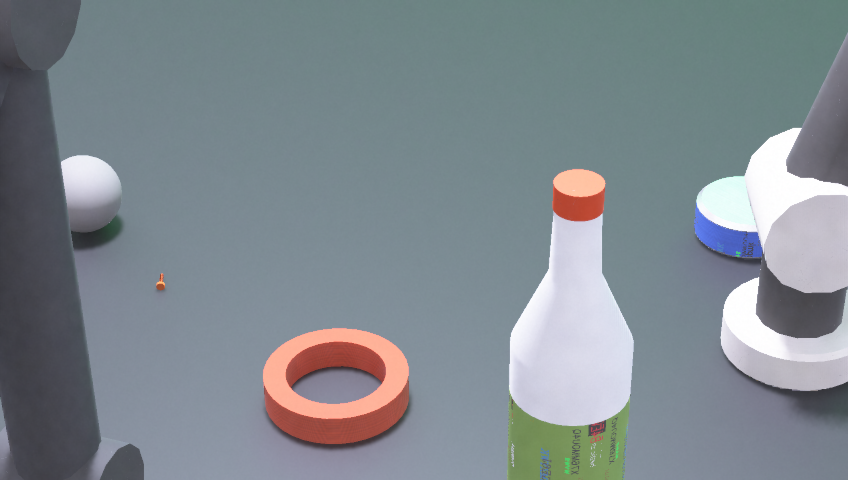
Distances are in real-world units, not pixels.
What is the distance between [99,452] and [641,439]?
1.414 feet

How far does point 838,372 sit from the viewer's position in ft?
4.327

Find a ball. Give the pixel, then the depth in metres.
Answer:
(90, 192), 1.478 metres

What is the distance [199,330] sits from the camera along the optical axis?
1399 mm

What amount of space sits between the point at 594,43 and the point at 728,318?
52.9 centimetres

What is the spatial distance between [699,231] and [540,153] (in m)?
0.198

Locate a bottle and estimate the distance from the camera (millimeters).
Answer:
[571,353], 1041 millimeters

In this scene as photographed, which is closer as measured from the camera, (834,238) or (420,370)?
(834,238)

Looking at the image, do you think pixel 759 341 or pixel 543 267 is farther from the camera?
pixel 543 267

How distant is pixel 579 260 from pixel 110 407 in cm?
45.7

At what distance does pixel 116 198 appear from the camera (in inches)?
58.94

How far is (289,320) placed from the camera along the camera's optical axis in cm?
140.9

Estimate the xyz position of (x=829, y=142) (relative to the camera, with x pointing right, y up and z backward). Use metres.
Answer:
(0.288, 0.069, -1.239)

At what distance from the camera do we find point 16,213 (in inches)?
36.28

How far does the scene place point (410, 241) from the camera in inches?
59.16

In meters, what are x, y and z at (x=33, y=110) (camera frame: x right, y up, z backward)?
(-0.201, 0.067, -0.898)

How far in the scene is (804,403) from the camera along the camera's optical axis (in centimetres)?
131.5

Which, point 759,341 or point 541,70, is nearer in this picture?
point 759,341

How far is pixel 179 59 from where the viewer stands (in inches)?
70.25
